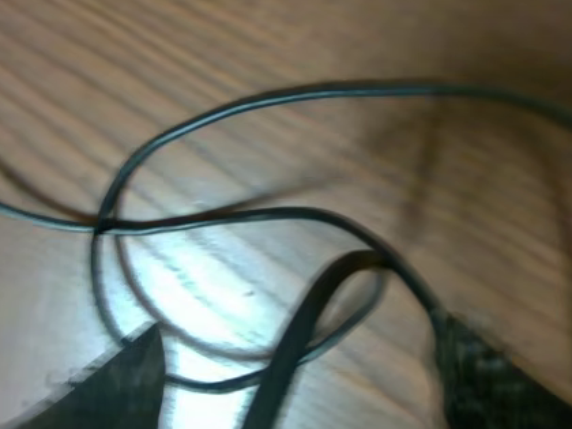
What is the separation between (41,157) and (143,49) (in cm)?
6.6

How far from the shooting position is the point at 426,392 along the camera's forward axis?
178 millimetres

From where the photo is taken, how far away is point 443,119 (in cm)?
16.0

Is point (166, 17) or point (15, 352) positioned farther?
point (15, 352)

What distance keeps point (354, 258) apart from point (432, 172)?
0.145ft

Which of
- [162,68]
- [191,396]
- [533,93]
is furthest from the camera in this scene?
[191,396]

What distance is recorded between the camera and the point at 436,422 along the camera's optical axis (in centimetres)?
18.0

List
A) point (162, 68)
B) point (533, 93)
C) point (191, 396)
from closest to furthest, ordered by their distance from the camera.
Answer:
point (533, 93) → point (162, 68) → point (191, 396)

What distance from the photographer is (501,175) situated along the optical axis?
160mm

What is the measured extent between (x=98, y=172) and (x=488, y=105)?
0.515 feet

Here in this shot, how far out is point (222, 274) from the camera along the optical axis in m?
0.185

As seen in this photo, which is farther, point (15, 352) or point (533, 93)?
point (15, 352)

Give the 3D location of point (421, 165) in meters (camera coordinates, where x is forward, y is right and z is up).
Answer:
(0.164, 0.051, 0.018)

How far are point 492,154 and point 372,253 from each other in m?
0.057

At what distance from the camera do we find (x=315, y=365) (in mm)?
185

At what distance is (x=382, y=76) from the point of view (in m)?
0.161

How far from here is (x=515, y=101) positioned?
155 mm

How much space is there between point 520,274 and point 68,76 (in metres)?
0.197

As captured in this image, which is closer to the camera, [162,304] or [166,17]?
[166,17]

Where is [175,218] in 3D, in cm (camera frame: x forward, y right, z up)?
(18.5, -4.6, -0.2)

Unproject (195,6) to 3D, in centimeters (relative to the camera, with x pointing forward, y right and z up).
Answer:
(16.9, -3.5, 8.1)

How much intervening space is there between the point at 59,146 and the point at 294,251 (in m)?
0.111

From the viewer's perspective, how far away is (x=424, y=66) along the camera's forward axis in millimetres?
158
